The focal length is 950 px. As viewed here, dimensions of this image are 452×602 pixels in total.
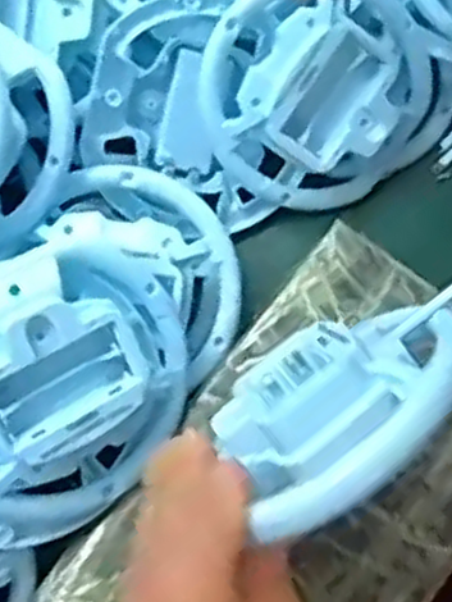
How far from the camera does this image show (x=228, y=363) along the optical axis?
400 mm

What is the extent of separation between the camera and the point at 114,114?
0.407 meters

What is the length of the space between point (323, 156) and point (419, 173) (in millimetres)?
56

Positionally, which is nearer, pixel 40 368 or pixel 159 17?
pixel 40 368

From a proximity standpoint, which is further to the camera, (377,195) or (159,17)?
(377,195)

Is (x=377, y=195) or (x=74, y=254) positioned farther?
(x=377, y=195)

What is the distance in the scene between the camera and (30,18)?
0.411 metres

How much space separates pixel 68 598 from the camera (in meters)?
0.380

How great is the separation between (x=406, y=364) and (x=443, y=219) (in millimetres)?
170

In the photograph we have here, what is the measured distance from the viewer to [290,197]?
426 mm

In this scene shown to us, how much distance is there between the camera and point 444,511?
1.237ft

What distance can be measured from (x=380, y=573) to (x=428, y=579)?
0.019 metres

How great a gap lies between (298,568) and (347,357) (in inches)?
4.76

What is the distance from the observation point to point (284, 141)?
1.312 feet

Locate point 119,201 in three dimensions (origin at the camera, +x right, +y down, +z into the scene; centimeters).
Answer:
(-4.6, -4.4, 41.8)

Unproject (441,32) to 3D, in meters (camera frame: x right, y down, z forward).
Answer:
(0.098, -0.123, 0.422)

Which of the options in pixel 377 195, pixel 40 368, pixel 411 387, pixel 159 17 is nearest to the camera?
pixel 411 387

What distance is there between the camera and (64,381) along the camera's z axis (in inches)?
14.20

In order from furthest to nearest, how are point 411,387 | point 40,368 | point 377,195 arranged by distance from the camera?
point 377,195 → point 40,368 → point 411,387

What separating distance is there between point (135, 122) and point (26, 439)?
149mm

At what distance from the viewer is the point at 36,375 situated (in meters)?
0.358

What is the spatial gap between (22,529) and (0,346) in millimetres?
75

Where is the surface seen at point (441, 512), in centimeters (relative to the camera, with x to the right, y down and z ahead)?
(8.5, 8.3, 37.7)
